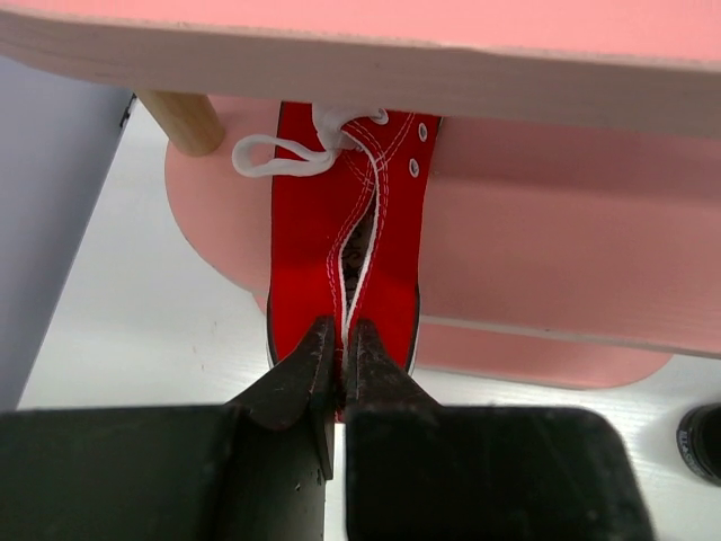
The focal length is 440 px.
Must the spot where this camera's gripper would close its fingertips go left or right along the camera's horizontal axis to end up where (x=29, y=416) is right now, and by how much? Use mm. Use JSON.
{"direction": "left", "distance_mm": 20}

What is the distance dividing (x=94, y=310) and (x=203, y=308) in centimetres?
11.0

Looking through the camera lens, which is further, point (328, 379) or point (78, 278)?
point (78, 278)

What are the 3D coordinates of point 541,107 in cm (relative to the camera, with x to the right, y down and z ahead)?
(3.1, -2.9, 7.5)

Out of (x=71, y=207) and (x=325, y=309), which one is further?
(x=71, y=207)

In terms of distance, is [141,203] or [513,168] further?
[141,203]

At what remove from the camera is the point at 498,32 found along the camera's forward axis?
66mm

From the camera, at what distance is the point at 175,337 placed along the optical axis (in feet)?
1.368

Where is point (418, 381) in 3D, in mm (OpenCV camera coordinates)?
(49, 94, 396)

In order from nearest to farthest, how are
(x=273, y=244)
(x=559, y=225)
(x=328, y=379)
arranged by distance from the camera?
(x=328, y=379) < (x=273, y=244) < (x=559, y=225)

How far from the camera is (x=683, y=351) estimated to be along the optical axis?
0.700 ft

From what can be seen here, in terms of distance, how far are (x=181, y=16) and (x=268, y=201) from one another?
0.562 feet

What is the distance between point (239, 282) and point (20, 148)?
0.340 m

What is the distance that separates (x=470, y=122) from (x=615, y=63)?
20.2 centimetres

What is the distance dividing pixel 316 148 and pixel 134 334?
33.4cm

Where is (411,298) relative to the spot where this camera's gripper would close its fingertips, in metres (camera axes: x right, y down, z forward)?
(0.024, -0.008, 0.018)

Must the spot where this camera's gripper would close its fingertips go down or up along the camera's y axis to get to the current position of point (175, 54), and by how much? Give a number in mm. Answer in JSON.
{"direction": "up", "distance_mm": 54}

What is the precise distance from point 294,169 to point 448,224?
9.4cm

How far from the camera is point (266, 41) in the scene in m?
0.069

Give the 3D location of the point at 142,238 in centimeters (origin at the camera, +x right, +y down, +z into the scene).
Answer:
(-22.8, -4.0, 45.2)

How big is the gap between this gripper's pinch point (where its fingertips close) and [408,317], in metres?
0.027

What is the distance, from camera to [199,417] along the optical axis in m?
0.035

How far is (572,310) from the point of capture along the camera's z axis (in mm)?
215

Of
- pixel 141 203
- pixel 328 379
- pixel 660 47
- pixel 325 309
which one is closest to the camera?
pixel 660 47

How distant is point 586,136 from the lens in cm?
24.8

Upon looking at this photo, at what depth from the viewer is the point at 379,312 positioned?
150mm

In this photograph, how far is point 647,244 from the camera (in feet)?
0.738
